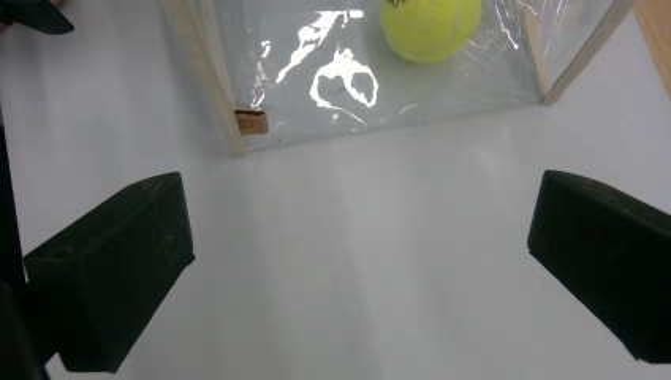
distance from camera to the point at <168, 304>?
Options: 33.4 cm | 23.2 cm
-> 23.2 cm
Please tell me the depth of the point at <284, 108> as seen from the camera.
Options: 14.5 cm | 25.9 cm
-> 25.9 cm
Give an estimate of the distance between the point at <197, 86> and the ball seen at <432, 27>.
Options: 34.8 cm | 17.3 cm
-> 17.3 cm
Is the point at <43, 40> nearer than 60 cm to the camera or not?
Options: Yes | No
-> Yes
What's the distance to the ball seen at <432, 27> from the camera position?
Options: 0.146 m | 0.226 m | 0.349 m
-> 0.226 m
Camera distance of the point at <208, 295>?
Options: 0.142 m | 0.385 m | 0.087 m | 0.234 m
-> 0.234 m
